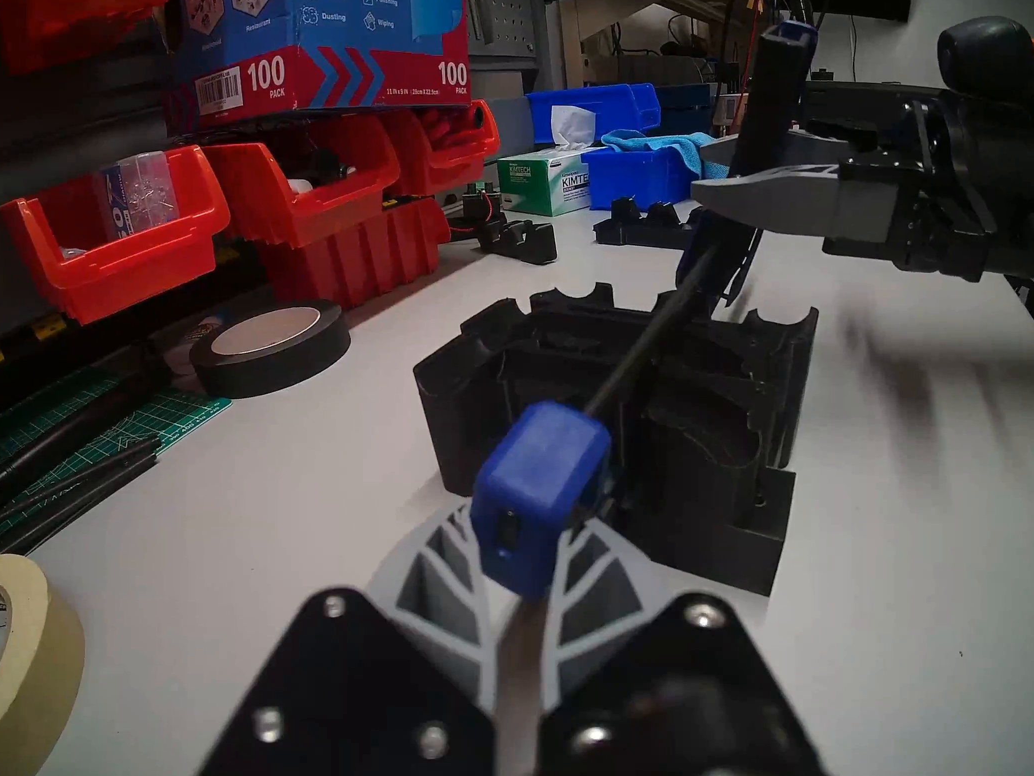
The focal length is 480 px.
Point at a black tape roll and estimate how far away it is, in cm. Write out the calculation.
Pixel: (270, 347)
Edges: (198, 377), (345, 325)
Span in pixels = √((345 - 198)² + (377 - 325)²) = 156 px
Actual span ≈ 10.3 cm
Depth = focal length · actual span / span in pixels = 480 · 10.3 / 156 = 31.7 cm
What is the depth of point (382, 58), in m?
0.30
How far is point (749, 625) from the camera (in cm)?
13.7
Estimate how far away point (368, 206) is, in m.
0.36
